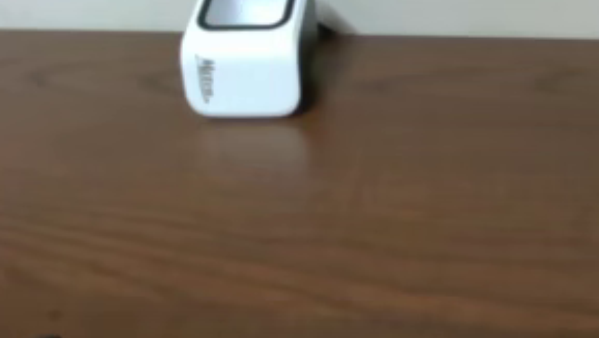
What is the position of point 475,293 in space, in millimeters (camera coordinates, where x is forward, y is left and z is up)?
(329, -88, -62)

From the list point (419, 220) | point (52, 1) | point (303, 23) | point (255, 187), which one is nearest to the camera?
point (419, 220)

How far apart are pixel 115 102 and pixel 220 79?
0.113 meters

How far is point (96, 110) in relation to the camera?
0.553 metres

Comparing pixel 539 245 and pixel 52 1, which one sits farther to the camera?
pixel 52 1

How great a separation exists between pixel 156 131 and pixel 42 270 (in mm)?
147

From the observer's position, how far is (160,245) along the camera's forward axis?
39.9 cm

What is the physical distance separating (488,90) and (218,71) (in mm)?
202

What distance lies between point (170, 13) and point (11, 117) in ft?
0.598

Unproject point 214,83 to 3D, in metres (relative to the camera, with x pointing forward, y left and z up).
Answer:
(0.495, 0.059, 0.062)

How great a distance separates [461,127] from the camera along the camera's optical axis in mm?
461

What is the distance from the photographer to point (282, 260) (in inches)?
14.67

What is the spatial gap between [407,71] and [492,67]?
70mm

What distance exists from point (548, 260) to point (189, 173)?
9.34 inches

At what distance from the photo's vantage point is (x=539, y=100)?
476mm

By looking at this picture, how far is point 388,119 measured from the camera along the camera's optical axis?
485 mm

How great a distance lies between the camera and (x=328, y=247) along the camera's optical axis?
14.77 inches

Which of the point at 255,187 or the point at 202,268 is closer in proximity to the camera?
the point at 202,268

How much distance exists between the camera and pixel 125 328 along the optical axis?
0.348 meters

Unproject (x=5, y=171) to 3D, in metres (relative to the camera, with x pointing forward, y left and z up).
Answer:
(0.492, 0.198, -0.001)

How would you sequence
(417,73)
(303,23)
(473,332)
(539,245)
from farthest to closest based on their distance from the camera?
1. (417,73)
2. (303,23)
3. (539,245)
4. (473,332)

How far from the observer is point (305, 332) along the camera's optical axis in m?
0.327

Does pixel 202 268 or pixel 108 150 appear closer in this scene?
pixel 202 268
